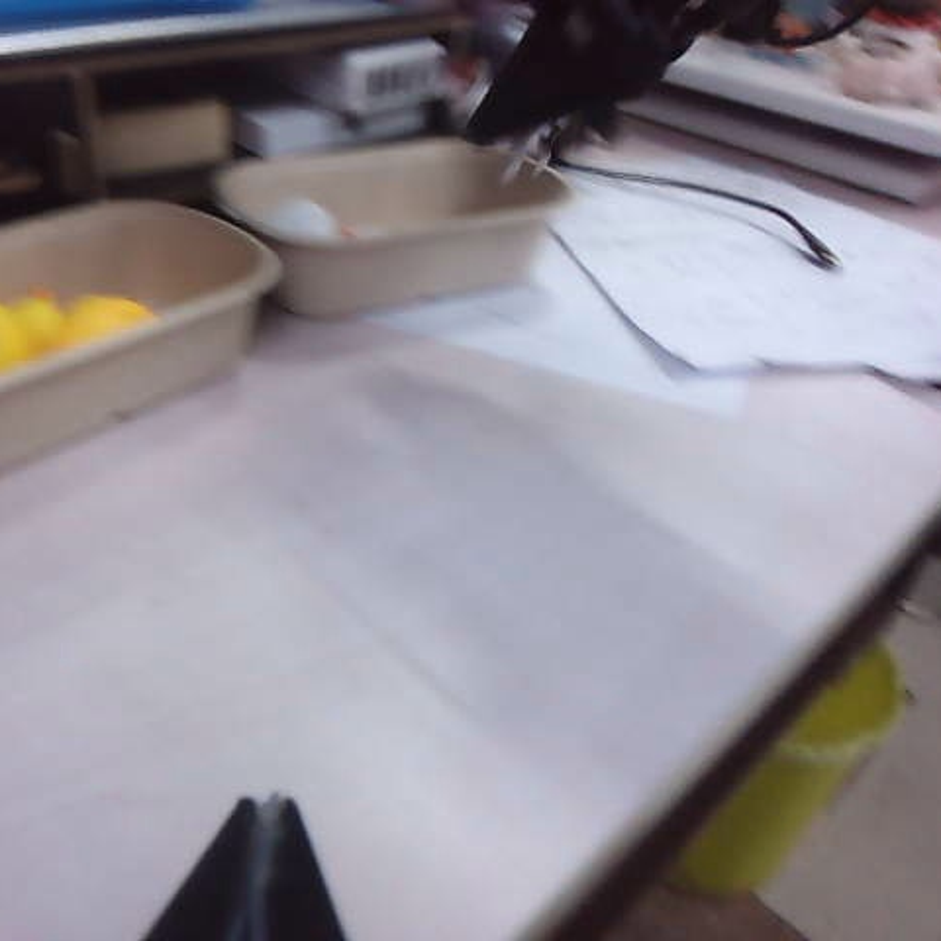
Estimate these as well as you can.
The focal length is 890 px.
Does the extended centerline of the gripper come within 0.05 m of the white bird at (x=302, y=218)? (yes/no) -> yes
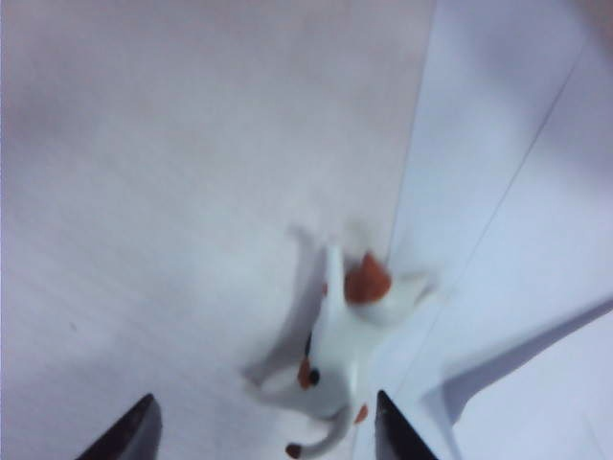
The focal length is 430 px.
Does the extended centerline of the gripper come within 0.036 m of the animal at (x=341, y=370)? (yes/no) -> yes
